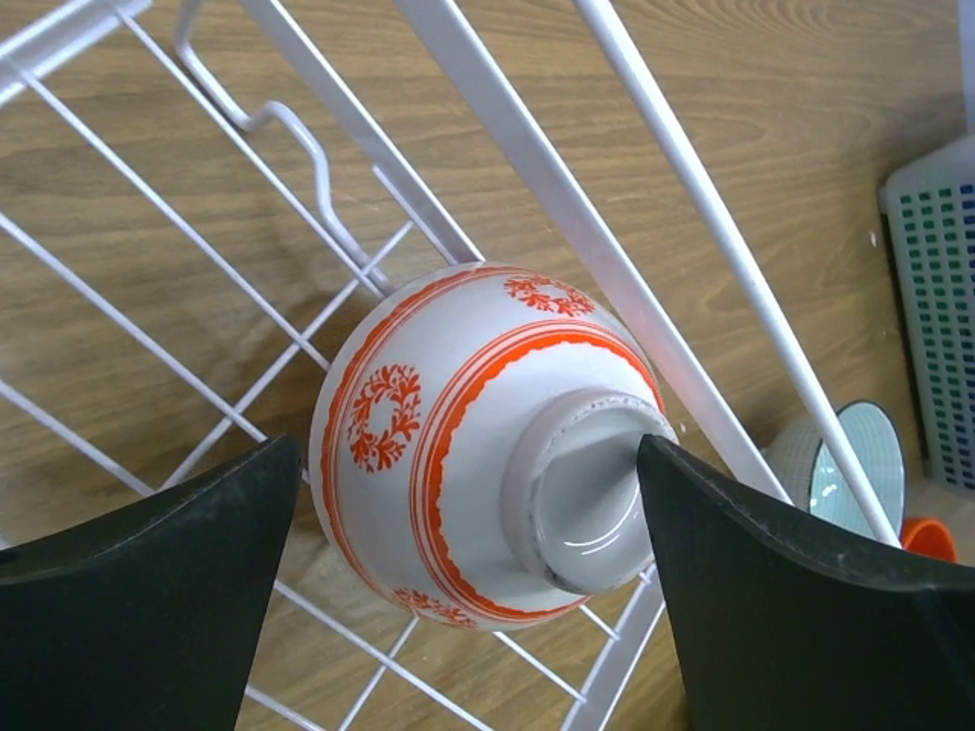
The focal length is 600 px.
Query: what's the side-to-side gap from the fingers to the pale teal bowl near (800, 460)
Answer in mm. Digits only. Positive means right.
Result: 165
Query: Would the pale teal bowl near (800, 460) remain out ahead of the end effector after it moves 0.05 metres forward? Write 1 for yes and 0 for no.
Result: 1
